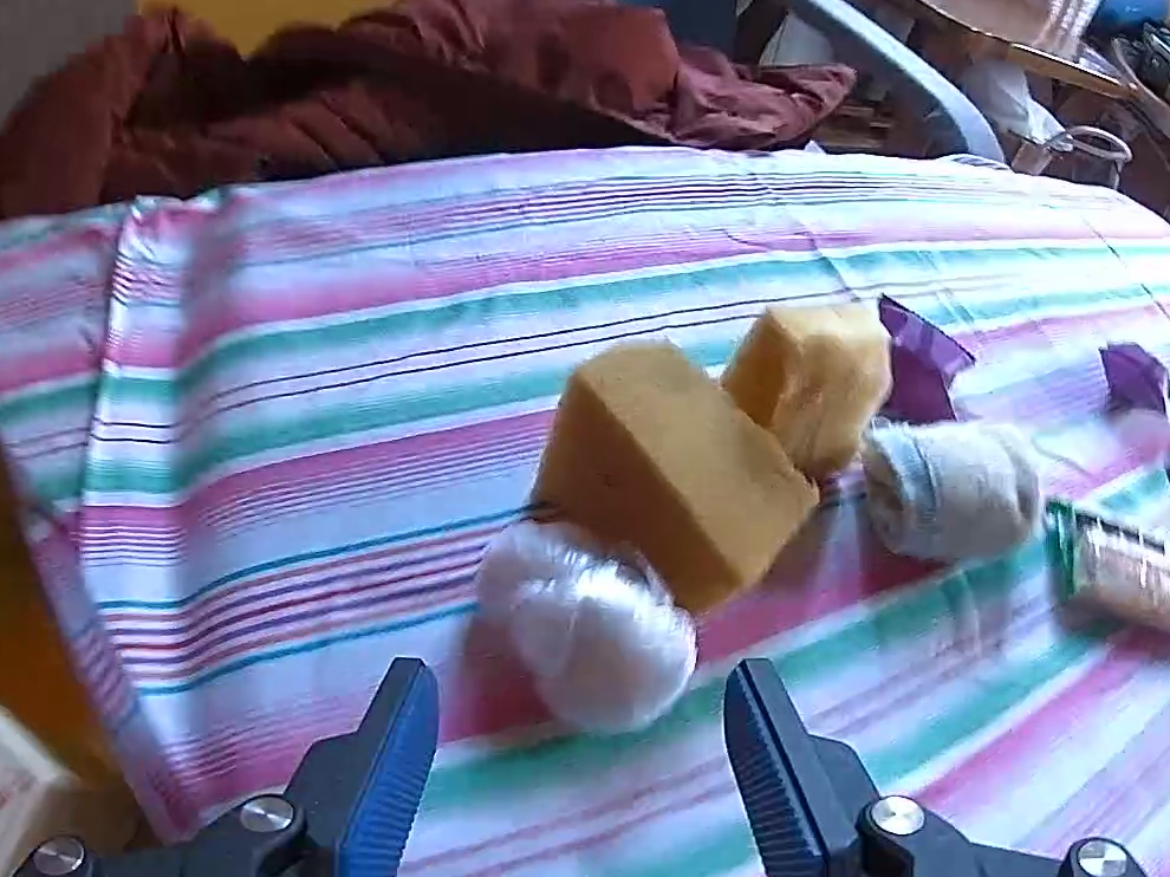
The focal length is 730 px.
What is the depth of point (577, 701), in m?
0.196
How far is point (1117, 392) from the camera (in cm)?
34.6
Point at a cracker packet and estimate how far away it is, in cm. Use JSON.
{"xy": [1126, 572], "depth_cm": 25.0}
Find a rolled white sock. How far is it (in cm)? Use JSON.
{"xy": [950, 489], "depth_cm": 23.5}
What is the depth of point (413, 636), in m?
0.215
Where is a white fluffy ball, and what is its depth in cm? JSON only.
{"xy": [589, 630], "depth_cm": 19.2}
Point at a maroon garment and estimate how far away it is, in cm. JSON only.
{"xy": [384, 83], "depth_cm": 40.3}
